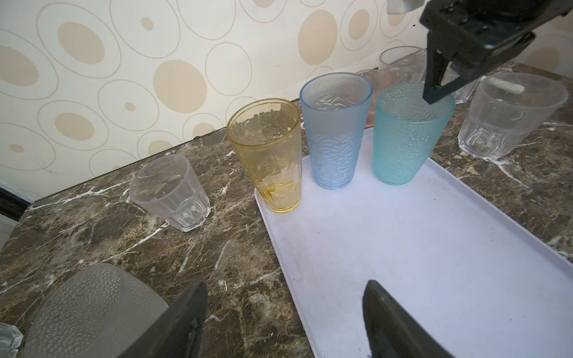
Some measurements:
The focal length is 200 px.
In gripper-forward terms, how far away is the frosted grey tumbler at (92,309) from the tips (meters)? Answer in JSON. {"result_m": 0.049}
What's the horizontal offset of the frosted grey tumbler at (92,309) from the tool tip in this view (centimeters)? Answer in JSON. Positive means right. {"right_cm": -16.5}
